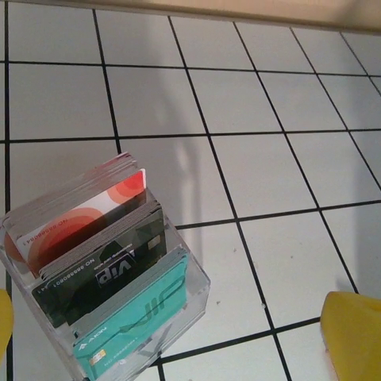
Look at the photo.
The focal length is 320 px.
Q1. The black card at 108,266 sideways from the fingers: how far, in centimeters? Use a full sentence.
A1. With respect to the gripper tips, the lateral displacement of the black card at 108,266 is 3.6 cm to the left.

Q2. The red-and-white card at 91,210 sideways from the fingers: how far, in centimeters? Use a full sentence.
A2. With respect to the gripper tips, the lateral displacement of the red-and-white card at 91,210 is 4.5 cm to the left.

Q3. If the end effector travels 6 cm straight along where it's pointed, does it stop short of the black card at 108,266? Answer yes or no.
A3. yes

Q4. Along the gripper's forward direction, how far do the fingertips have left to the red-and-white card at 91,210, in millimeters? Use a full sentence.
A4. Along the gripper's pointing direction, the red-and-white card at 91,210 lies ahead of the fingertips by 97 mm.

